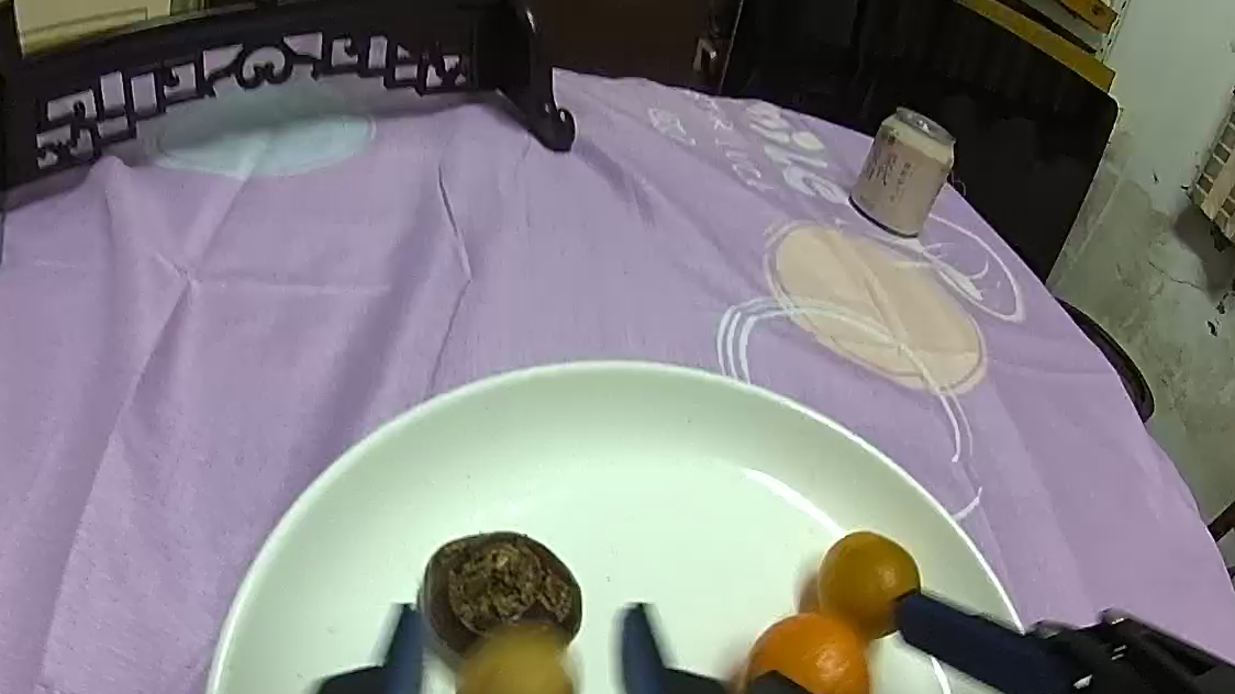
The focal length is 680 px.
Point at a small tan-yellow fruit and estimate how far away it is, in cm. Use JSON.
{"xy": [509, 691], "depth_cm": 13.5}
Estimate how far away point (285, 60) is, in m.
0.356
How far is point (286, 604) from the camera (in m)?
0.164
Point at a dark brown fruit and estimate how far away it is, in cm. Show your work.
Pixel: (485, 582)
Endpoints: (421, 598), (577, 584)
Size in pixels = sqrt((577 - 421)**2 + (598 - 584)**2) = 157 px
Actual size ~ 4.3 cm
Depth = focal length * actual size / size in pixels = 680 * 4.3 / 157 = 18.6 cm
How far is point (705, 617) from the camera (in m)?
0.206
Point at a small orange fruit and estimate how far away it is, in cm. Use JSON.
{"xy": [814, 651], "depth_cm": 16.1}
